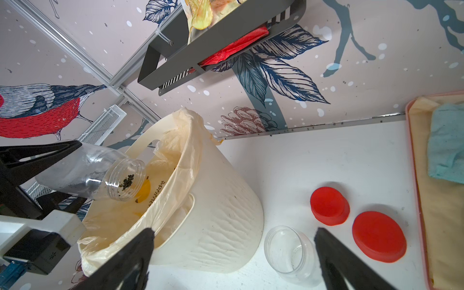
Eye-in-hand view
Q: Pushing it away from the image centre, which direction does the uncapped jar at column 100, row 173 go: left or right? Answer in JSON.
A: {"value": "left"}
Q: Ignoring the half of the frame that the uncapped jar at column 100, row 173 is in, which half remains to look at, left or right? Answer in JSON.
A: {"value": "right"}
